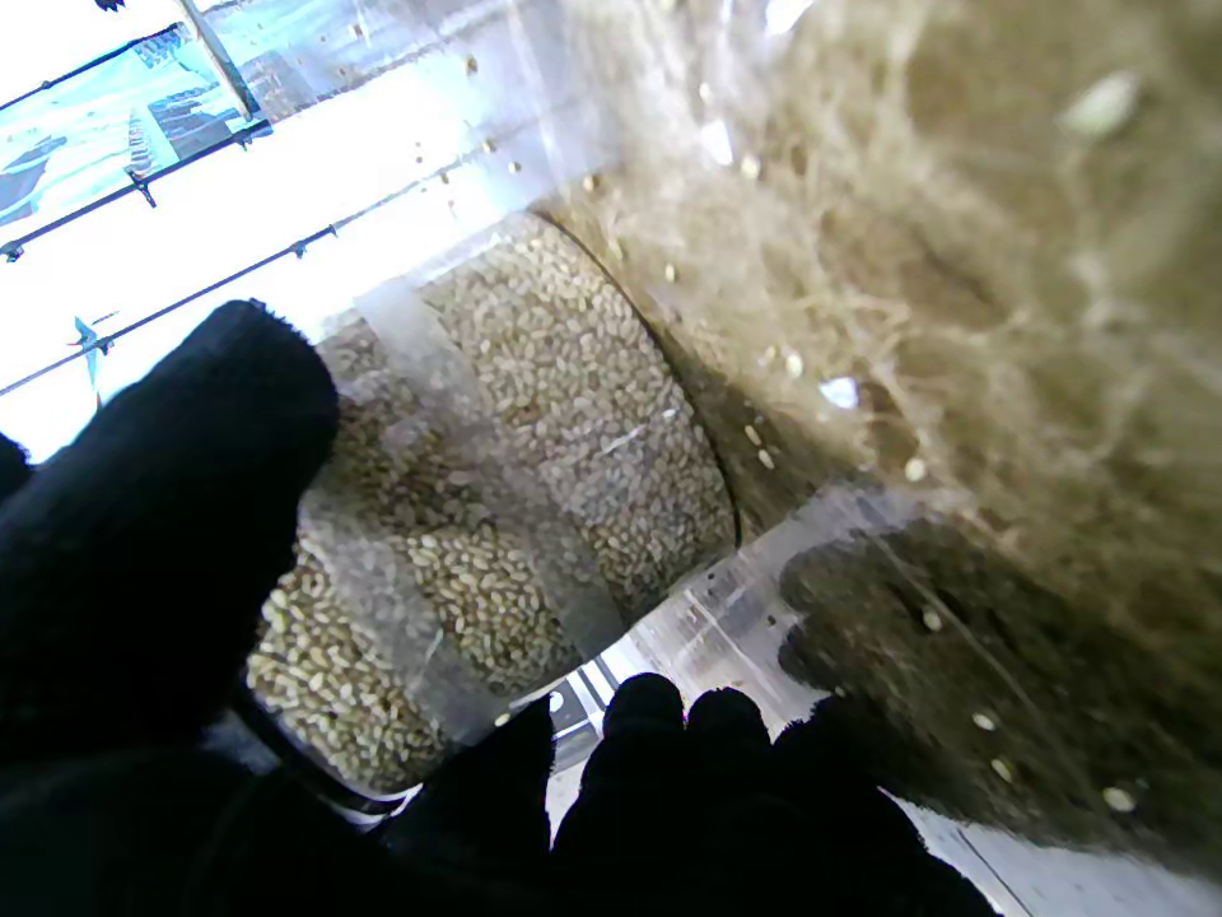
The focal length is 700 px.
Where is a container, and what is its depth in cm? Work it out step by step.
Location: (514, 507)
Opposite edges: (327, 336), (565, 673)
Apparent size = √((565 - 327)² + (673 - 336)²) = 413 px
True size ≈ 6.4 cm
Distance = focal length · true size / apparent size = 700 · 6.4 / 413 = 10.8 cm
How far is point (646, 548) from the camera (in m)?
0.111
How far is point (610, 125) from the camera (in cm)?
8.4
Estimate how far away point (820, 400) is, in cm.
7.7
